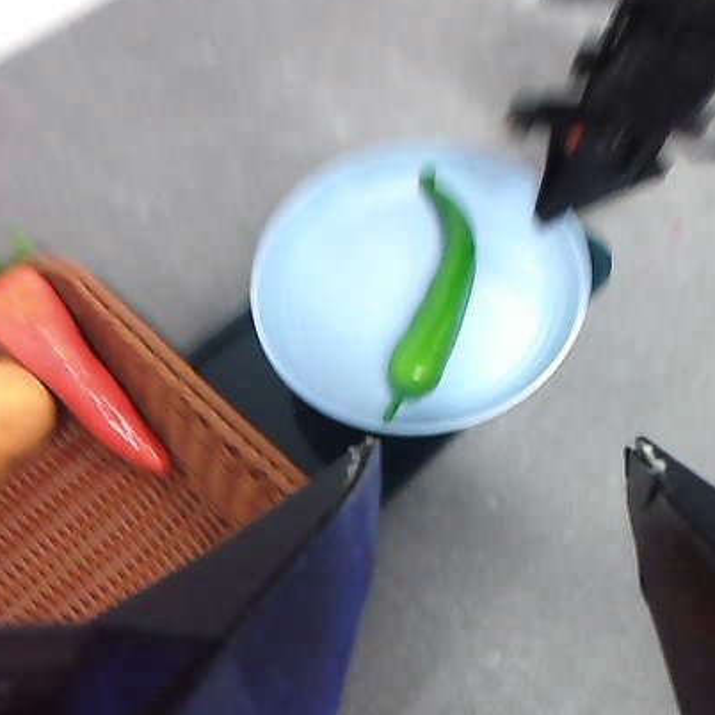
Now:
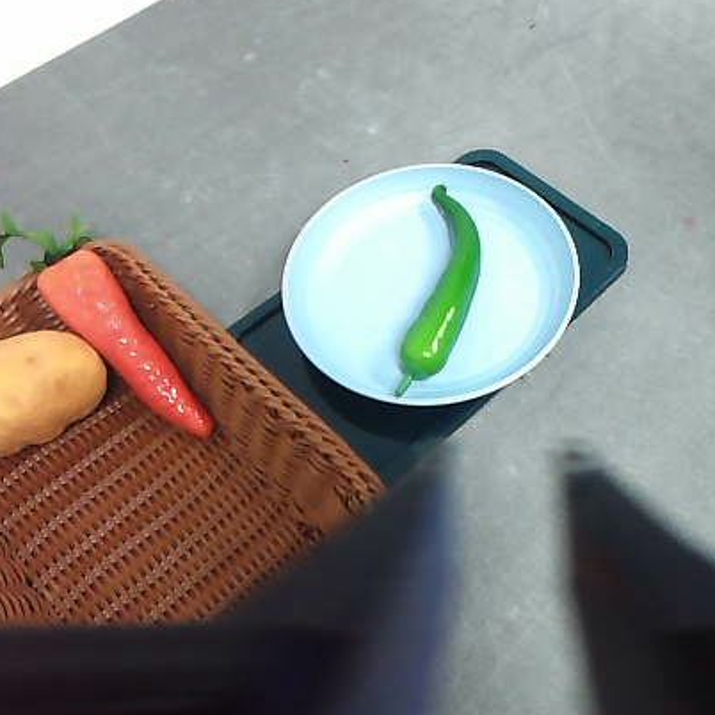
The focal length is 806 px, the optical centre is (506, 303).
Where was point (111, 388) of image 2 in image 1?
[59, 422]
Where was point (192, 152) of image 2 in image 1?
[148, 156]
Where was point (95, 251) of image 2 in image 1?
[38, 272]
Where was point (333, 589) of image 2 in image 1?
on the gripper
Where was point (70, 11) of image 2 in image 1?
[15, 5]
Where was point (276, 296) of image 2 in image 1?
[242, 313]
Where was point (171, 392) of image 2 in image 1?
[124, 425]
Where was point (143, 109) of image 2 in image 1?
[94, 110]
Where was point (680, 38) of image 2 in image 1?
hidden
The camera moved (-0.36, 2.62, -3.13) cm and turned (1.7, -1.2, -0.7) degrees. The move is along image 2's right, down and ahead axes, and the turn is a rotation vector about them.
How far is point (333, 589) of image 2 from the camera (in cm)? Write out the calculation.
Same point in image 1: it moves with the camera, so can't triangulate
Depth by eye: about 8.4 cm
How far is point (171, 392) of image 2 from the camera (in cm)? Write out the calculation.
Same point in image 1: (124, 425)
Lens distortion: small
With the camera's turn undone = (124, 425) rotated by (-1.7, 1.2, 0.7) degrees = (141, 444)
Shift in y = 444 - 392 = 52 px
Pixels from centre = 444 - 303 = 141 px
Depth = (focal length * move down - pixels from centre * move ahead) / shift = (806 * 2.62 - 141 * (-3.13)) / 52 = (2111.72 - (-441.33)) / 52 = 2553.05 / 52 = 49.1 cm
